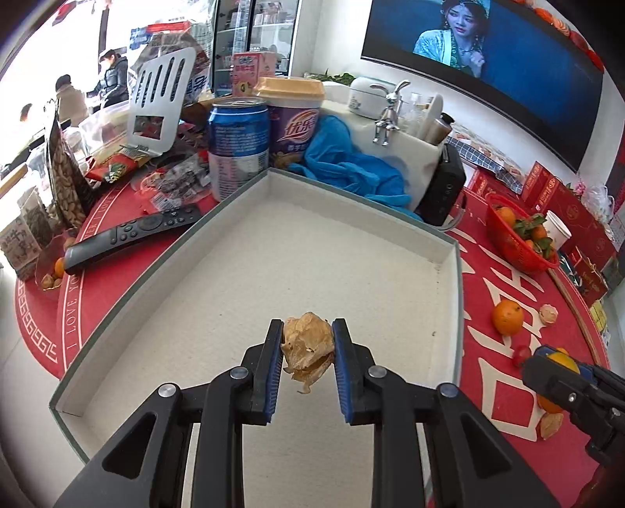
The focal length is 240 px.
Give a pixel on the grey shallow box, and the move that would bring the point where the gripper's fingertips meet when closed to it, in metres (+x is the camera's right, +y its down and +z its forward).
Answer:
[273,250], offset (-0.028, -0.049, 0.074)

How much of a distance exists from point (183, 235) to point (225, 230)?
0.151 feet

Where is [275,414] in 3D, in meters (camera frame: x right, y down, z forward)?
(-0.018, 0.085, 0.120)

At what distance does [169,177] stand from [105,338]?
20.5cm

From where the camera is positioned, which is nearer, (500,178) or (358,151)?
(358,151)

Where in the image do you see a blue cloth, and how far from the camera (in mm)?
(351, 172), 239 mm

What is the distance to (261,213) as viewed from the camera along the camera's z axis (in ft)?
0.769

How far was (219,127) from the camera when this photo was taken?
0.179m

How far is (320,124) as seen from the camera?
245 millimetres

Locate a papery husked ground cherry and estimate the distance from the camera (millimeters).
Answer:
(307, 346), 97 millimeters

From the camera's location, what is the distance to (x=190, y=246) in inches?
6.30

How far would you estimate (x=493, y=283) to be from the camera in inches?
8.93

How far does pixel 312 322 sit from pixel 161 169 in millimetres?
276

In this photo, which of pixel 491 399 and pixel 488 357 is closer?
pixel 491 399

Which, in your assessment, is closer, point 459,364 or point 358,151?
point 459,364

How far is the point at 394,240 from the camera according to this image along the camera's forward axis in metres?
0.227

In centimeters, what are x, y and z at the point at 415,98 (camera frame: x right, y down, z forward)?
(15.5, -23.9, 25.2)

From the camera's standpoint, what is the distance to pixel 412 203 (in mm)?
269

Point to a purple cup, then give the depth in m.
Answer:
(291,117), 0.213 m

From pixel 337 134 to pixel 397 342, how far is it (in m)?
0.227

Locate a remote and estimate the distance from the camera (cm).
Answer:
(133, 234), 17.8 cm

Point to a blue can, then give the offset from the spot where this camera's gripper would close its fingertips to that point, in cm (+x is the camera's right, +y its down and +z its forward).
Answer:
(238,148), offset (-6.2, -14.4, 6.5)

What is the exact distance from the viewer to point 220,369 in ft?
0.435
